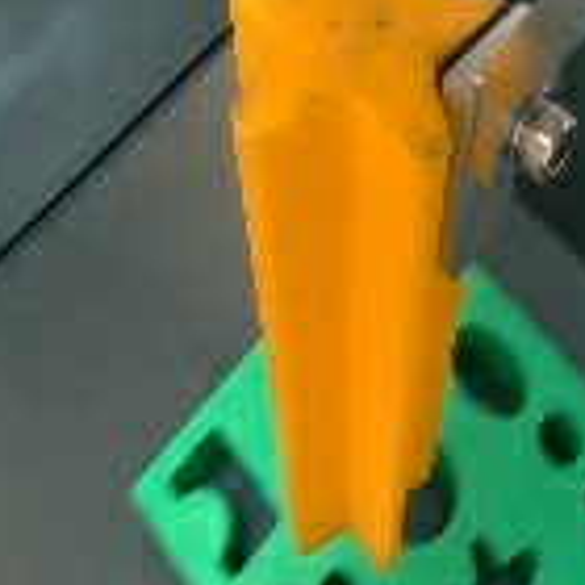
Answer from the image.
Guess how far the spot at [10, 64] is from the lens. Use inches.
20.5

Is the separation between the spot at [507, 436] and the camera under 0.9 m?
Yes

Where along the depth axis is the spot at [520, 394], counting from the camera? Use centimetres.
40.5

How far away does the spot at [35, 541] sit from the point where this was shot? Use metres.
0.449

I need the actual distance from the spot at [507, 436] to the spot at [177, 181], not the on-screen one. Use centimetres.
30.1

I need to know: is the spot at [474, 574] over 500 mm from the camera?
No

